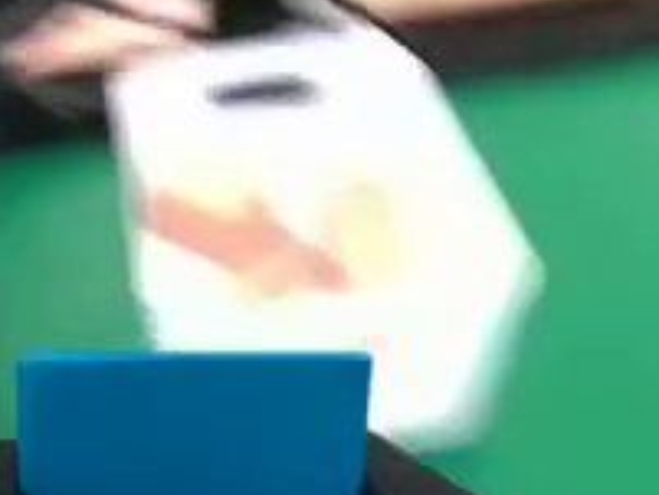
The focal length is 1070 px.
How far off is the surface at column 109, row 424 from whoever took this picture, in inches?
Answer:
~3.6 inches
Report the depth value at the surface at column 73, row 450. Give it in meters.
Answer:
~0.090 meters
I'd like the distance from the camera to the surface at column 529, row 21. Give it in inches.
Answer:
~27.3 inches
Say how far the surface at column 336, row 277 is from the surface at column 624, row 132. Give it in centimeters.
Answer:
~21.1 centimeters
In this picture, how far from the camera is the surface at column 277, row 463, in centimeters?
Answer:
~9.3 centimeters
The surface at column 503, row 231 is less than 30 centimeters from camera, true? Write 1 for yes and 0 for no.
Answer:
0
